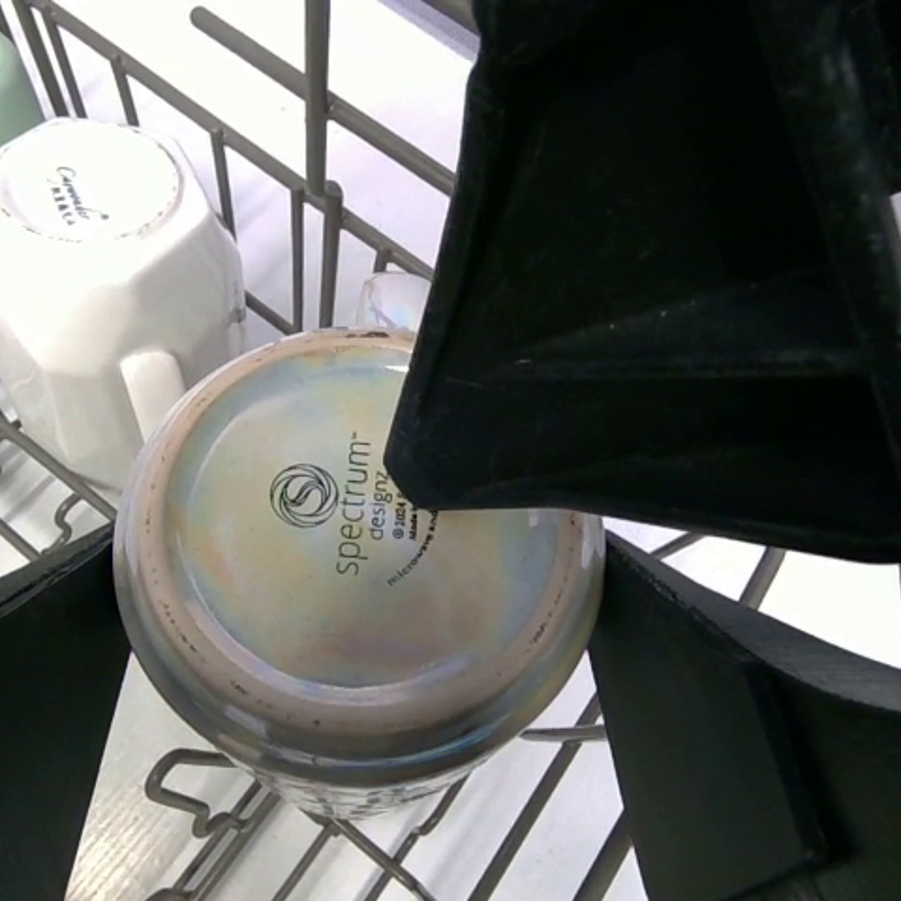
If the robot finishes with the iridescent cup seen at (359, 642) and moves on to the white mug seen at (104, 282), is its sideways motion in the image to the left or right?
Answer: left
Which way does the white mug slide in the picture if it's pulled away from the iridescent cup, left or right?
Answer: left
Would `dist(the iridescent cup) > dist(the white mug)` evaluate to true, with dist measured from the camera?
Answer: no
Which would a lidar pulse from the camera bounce back from later: the white mug or the iridescent cup?
Answer: the white mug
